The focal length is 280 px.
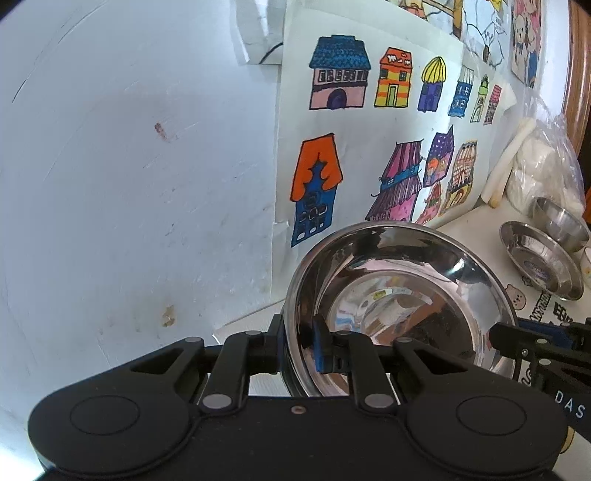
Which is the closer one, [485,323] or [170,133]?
[170,133]

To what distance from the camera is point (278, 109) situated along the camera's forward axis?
0.135 m

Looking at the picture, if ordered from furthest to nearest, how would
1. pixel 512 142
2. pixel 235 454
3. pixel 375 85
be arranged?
1. pixel 512 142
2. pixel 375 85
3. pixel 235 454

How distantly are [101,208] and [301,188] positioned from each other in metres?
0.122

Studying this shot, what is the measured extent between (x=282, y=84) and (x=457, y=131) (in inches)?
8.88

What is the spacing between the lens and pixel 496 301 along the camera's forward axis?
15.5cm

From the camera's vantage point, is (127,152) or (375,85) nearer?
(127,152)

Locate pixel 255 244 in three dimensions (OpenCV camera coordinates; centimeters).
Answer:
(-2.8, -0.8, 18.4)

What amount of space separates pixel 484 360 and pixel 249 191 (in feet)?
0.617

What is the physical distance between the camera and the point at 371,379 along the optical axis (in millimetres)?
69

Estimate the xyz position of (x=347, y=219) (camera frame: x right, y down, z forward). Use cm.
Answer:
(4.0, -2.9, 22.4)

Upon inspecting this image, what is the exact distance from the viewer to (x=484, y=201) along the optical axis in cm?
37.6

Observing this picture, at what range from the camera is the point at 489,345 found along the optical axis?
14.8 centimetres

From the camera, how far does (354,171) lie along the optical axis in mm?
195

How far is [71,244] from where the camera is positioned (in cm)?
10.9

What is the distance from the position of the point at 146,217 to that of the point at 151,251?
0.022m

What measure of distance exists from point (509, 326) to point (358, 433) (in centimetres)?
14.3

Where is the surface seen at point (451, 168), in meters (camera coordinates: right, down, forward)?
(0.182, -0.103, 0.280)

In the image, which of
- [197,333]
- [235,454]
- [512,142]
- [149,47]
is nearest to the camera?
[235,454]

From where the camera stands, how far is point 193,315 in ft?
0.616

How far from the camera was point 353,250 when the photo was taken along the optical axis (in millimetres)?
185

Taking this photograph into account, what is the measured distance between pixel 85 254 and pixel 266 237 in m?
0.117

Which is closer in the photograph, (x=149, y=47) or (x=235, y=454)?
(x=235, y=454)
